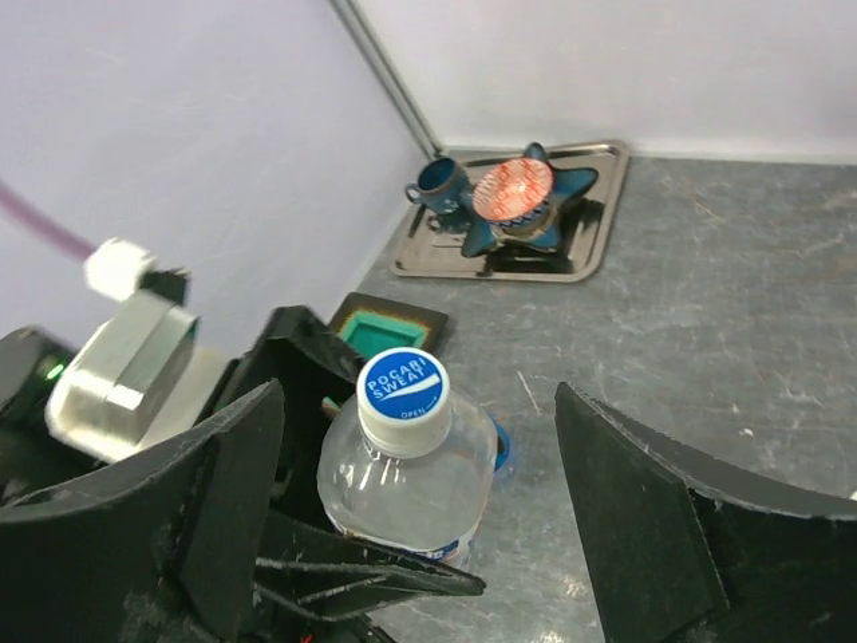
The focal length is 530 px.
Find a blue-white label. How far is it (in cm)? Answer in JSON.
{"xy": [403, 382], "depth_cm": 17.0}
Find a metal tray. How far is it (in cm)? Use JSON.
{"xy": [430, 251], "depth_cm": 85.4}
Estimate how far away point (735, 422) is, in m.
0.511
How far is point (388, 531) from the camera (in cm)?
19.4
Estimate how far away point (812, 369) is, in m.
0.504
